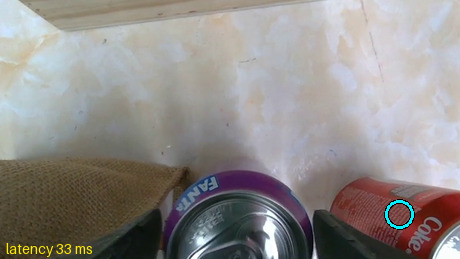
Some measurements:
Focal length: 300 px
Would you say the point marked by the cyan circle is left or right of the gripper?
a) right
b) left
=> a) right
